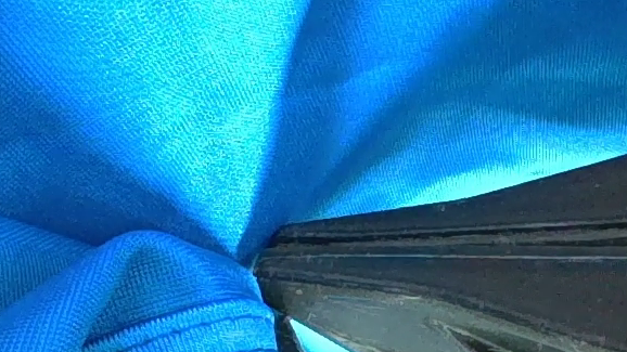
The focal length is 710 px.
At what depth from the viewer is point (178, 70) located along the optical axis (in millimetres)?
101

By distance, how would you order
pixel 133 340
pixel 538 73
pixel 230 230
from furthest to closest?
pixel 538 73
pixel 230 230
pixel 133 340

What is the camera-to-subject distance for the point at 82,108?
9.7cm

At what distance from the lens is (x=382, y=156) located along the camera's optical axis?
13.9 centimetres

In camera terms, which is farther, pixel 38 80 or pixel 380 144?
pixel 380 144

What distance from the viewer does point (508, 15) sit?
0.135 m

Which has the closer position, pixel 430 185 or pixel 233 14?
pixel 233 14

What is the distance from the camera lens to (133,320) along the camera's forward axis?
9.5 centimetres

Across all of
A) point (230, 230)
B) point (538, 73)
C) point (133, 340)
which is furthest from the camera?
point (538, 73)

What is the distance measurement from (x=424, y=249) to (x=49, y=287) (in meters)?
0.058

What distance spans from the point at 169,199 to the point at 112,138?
0.015 meters

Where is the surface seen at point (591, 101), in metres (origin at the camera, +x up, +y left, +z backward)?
(0.016, -0.059, -0.156)

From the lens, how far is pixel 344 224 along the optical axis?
0.408 feet

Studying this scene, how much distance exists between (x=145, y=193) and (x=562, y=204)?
0.205 feet

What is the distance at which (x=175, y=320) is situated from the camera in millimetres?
96

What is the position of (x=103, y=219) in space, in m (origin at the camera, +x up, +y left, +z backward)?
(-0.007, 0.033, -0.108)

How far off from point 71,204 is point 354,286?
47 millimetres

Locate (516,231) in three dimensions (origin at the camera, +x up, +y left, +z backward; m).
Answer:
(-0.008, -0.030, -0.108)

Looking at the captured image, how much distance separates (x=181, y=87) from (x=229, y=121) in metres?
0.011

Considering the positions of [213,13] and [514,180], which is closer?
[213,13]

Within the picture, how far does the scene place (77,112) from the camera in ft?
0.317

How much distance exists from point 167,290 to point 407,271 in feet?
0.123

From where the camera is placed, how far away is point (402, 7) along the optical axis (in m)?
0.121
